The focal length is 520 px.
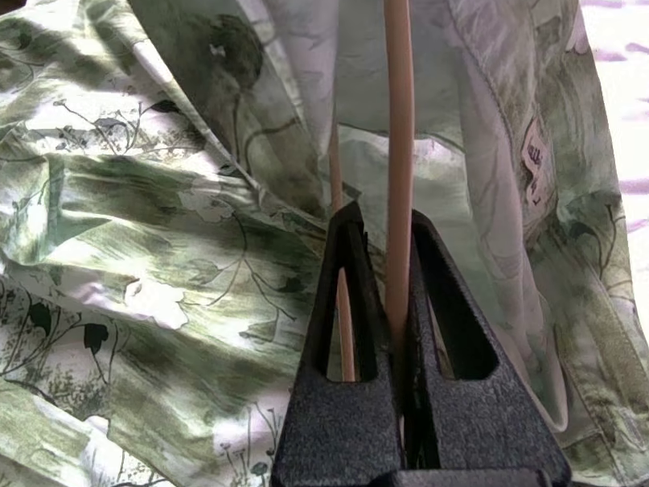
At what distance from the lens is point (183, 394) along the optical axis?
31.1 cm

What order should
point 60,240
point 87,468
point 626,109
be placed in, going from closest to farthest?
1. point 87,468
2. point 60,240
3. point 626,109

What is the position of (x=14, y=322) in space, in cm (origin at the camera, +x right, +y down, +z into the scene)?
(-20.6, 5.2, 34.8)

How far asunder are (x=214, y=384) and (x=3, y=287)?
0.567 feet

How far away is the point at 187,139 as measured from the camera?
390 mm

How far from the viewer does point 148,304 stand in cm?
31.5

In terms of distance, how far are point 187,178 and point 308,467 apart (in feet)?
1.03

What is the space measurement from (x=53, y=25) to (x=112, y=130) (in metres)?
0.13

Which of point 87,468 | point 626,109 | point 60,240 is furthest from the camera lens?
point 626,109

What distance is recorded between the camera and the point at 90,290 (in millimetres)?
317

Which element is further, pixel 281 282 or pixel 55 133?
pixel 55 133

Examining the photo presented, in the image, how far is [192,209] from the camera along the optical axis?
36.5 cm

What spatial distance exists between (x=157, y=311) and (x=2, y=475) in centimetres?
11.7

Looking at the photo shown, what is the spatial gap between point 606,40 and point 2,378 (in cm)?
51.9

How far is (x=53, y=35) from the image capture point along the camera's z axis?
0.44m

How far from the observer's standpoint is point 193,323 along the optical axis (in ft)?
1.03

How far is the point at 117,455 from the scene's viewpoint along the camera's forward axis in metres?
0.29

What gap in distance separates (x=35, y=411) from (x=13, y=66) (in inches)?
11.62

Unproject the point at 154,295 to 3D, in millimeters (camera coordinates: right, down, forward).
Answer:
(-105, 32, 322)

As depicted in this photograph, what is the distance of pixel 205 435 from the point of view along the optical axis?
0.29m

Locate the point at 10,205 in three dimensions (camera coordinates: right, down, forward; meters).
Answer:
(-0.222, -0.027, 0.369)

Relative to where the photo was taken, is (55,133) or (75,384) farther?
(55,133)
